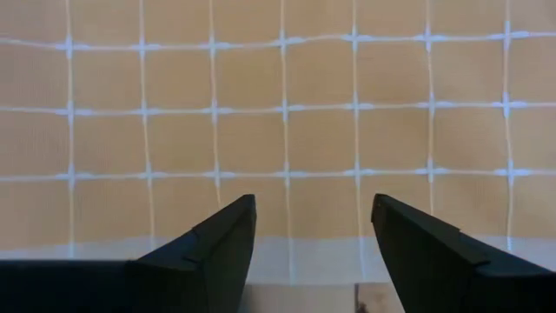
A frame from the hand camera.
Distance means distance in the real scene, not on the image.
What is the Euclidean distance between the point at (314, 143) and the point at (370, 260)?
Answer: 65 mm
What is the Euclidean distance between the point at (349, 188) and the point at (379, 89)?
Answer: 51 mm
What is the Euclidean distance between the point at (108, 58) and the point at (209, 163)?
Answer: 75 mm
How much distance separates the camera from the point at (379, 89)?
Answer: 138 mm
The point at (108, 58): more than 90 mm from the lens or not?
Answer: Yep
